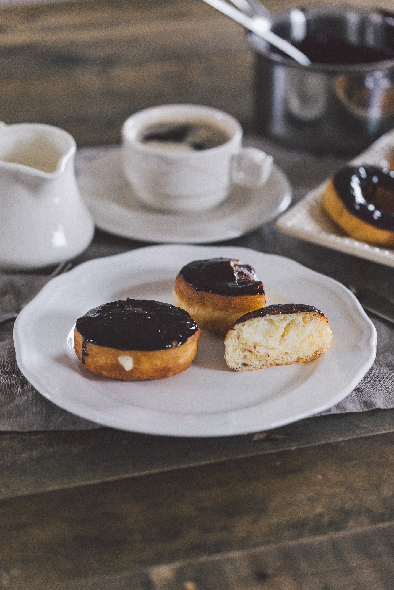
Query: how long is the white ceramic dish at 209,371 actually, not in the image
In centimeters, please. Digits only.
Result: 22.9
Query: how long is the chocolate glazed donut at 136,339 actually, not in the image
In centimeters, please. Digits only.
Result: 7.6
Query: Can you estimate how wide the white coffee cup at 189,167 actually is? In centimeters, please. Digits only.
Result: 9.4
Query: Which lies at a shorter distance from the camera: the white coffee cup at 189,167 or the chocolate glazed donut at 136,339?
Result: chocolate glazed donut
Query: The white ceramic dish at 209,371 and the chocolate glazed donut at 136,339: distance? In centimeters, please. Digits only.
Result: 5.6
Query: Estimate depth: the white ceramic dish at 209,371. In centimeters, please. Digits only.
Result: 53.2
